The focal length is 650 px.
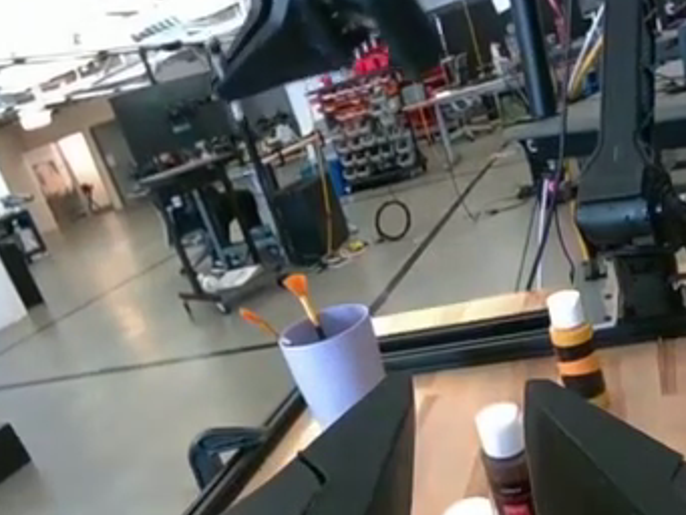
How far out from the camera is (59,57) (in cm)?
559.0

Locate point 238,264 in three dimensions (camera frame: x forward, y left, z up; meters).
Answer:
(4.588, 0.705, -0.055)

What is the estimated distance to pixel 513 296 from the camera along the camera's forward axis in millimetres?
783

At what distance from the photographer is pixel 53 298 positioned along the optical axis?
581.1 cm

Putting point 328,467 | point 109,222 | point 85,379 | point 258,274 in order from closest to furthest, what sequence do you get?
point 328,467, point 85,379, point 258,274, point 109,222

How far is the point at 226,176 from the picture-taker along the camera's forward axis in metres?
4.277

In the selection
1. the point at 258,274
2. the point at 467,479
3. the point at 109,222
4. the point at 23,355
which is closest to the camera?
the point at 467,479

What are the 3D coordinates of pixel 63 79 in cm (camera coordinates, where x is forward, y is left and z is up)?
(572.0, 229.6, 146.7)

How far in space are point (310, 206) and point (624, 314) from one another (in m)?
4.099

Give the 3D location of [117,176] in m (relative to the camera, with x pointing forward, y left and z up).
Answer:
(6.052, 1.979, 0.714)

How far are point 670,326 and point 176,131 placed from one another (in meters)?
3.867

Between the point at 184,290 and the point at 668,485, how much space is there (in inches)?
195.98

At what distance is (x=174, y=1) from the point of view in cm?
554.2

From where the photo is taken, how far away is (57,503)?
2.583 meters

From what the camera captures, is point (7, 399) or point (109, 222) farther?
point (109, 222)

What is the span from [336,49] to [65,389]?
12.958 ft

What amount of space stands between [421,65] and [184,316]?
4.370 meters

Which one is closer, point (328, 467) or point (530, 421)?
point (328, 467)

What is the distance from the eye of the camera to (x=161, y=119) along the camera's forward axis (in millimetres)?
4095

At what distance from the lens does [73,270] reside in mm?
6087

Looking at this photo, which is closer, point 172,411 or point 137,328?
point 172,411

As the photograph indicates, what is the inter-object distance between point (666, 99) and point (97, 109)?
575.6cm

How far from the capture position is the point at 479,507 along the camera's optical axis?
0.296 meters
